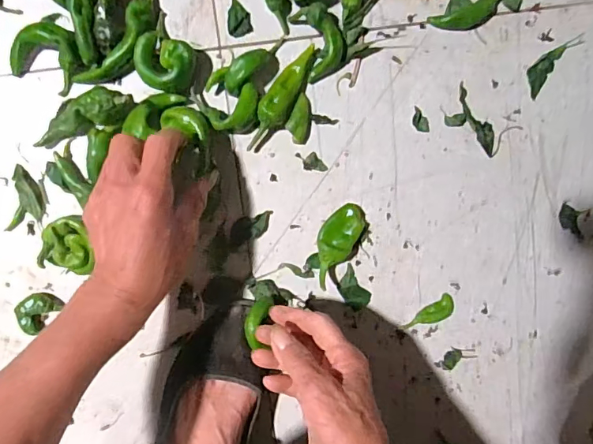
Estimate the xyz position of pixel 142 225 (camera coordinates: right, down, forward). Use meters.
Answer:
(-0.109, 0.003, 0.329)

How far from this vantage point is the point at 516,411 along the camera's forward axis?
0.498 m

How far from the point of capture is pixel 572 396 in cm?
50.6

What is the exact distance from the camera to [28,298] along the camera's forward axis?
16.85 inches

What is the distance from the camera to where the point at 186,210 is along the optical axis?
1.197 ft

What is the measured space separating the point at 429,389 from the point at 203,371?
233 millimetres

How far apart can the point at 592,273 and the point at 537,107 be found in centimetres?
17.9

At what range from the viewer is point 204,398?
1.390 feet

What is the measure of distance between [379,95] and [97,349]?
0.324m

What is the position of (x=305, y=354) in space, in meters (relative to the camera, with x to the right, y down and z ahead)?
(0.007, 0.098, 0.345)

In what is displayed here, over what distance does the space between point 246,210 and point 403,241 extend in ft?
0.515

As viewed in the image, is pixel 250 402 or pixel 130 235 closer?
pixel 130 235

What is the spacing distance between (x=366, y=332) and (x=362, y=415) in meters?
0.159

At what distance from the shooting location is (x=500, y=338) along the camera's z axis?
1.587 feet

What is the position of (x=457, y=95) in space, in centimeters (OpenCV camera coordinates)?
(15.2, -12.0, 45.2)

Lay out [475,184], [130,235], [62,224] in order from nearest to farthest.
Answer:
[130,235] < [62,224] < [475,184]

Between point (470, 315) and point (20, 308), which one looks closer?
point (20, 308)

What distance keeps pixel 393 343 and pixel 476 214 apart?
0.501ft

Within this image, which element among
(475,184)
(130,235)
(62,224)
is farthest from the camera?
(475,184)

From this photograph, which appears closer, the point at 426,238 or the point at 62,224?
the point at 62,224

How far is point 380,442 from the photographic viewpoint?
0.306 meters

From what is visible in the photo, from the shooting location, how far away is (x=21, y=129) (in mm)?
417

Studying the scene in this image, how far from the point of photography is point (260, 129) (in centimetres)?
42.4
